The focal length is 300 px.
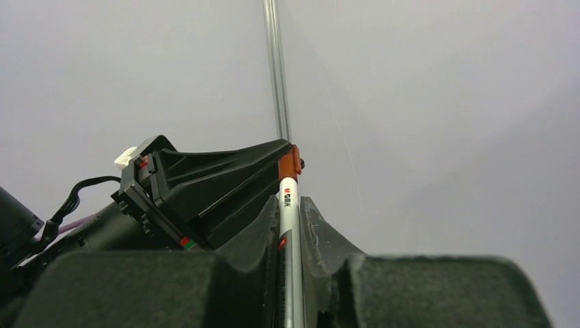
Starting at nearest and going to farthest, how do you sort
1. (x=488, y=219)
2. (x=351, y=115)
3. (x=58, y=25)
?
(x=58, y=25) < (x=488, y=219) < (x=351, y=115)

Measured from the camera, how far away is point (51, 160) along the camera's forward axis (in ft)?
1.610

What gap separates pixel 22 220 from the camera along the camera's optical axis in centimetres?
17.9

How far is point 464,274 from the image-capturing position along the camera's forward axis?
3.3 centimetres

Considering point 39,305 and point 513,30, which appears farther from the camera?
point 513,30

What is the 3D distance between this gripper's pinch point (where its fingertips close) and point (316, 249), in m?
0.068

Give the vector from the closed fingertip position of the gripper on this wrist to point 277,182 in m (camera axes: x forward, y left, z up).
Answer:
(0.043, 0.009, 0.009)

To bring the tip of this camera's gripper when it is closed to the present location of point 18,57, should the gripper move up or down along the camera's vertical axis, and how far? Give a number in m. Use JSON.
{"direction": "up", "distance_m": 0.188}

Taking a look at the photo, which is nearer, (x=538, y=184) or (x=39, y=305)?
(x=39, y=305)

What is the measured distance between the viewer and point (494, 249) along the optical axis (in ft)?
2.103

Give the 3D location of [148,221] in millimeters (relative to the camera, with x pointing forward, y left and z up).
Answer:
(170, 83, -31)

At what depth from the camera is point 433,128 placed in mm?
666

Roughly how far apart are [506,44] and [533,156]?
8.72 inches

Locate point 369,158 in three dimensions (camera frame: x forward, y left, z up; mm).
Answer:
(770, -200, 22)

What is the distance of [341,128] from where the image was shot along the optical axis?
2.621 ft

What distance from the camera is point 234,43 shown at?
0.772 m

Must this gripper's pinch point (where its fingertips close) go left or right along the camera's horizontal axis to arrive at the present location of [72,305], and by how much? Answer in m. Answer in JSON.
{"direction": "left", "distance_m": 0.022}

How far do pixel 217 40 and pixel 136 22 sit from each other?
19.2 cm

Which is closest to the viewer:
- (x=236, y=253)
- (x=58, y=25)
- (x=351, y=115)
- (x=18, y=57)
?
(x=236, y=253)

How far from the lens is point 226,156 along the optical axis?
211 mm

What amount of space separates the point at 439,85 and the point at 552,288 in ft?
1.563

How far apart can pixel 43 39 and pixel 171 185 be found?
49.3 centimetres

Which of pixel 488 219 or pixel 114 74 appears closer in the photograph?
pixel 114 74

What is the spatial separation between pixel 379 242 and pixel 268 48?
633mm

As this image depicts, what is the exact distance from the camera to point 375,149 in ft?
2.483

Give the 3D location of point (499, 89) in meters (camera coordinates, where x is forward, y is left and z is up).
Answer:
(0.580, -0.410, 0.154)

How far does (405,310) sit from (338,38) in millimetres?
809
